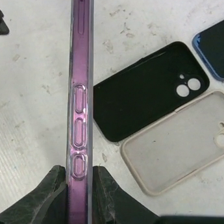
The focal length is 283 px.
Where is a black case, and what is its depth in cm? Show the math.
Position in the image: (148, 90)
Edges: (132, 64), (161, 117)
Apparent size = √((161 - 132)² + (117 - 64)²) = 60 px
True size ≈ 7.7 cm
Depth = focal length · true size / apparent size = 283 · 7.7 / 60 = 36.3 cm
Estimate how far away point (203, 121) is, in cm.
35.1
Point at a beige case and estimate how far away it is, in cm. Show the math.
Position in the image: (184, 142)
Edges: (169, 115), (202, 169)
Apparent size = √((202 - 169)² + (169 - 115)²) = 63 px
True size ≈ 7.6 cm
Depth = focal length · true size / apparent size = 283 · 7.6 / 63 = 34.1 cm
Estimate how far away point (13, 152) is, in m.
0.351
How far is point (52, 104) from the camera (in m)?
0.361
